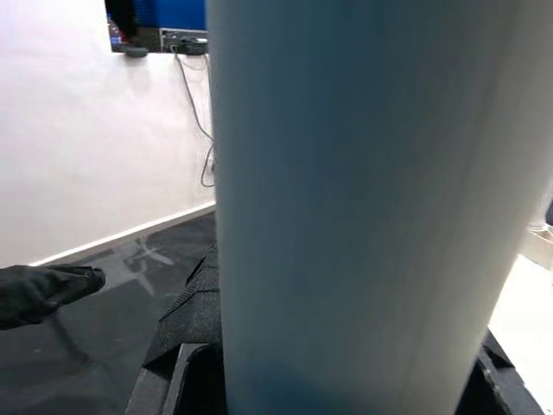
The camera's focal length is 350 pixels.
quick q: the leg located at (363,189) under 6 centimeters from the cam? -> Yes
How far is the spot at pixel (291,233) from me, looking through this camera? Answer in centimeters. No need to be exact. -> 5 centimeters.
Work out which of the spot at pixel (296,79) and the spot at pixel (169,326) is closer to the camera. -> The nearer one is the spot at pixel (296,79).
